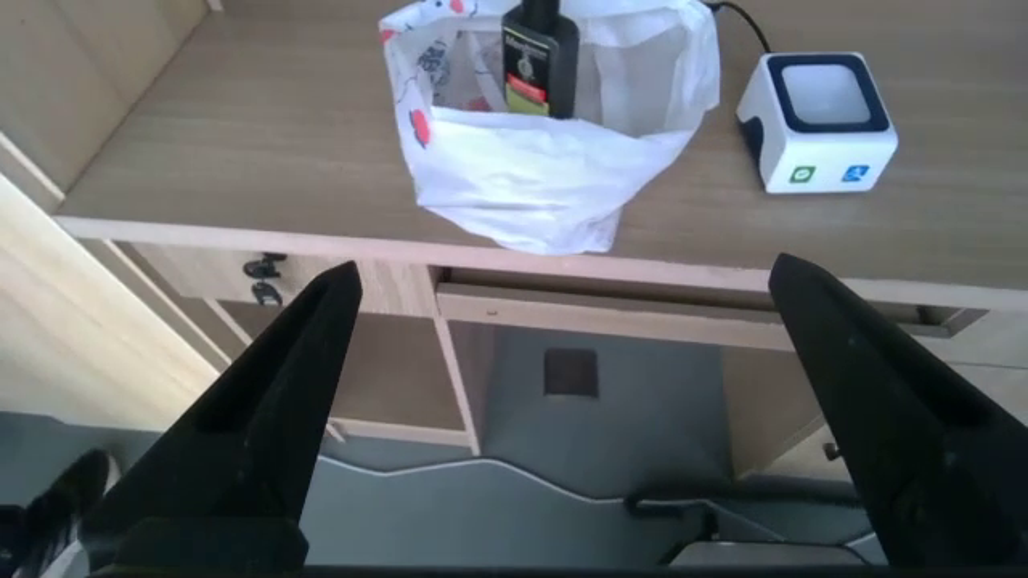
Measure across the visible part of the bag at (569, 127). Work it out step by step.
Actual span ≈ 22.7 cm
Opposite edges: (397, 127), (699, 127)
Span in the image = 699 - 397 = 302 px
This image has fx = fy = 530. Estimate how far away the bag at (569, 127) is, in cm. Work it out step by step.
Distance from the camera = focal length * actual span / span in the image = 530 * 22.7 / 302 = 39.8 cm
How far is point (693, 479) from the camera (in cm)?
100.9
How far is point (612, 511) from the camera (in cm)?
98.1
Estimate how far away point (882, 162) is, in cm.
42.4
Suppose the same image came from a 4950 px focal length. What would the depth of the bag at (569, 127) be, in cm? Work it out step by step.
Distance from the camera = focal length * actual span / span in the image = 4950 * 22.7 / 302 = 372.1 cm
